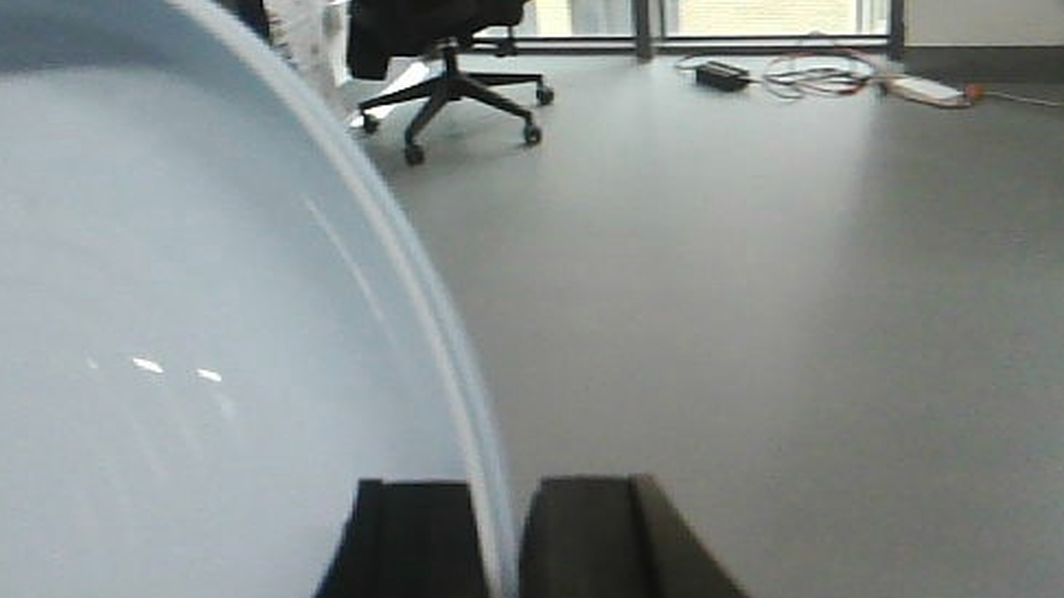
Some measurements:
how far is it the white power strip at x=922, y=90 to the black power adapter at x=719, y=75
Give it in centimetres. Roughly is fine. About 62cm
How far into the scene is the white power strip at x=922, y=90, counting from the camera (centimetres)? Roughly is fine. About 315cm
